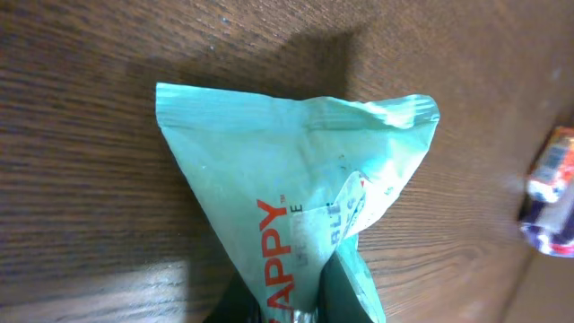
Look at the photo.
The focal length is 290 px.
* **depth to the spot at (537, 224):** 0.347 m
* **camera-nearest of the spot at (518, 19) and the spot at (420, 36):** the spot at (420, 36)
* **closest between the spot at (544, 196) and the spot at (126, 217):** the spot at (126, 217)
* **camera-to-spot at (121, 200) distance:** 0.072 m
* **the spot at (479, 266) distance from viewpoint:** 0.314 m
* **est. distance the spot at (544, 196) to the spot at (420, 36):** 0.334 m
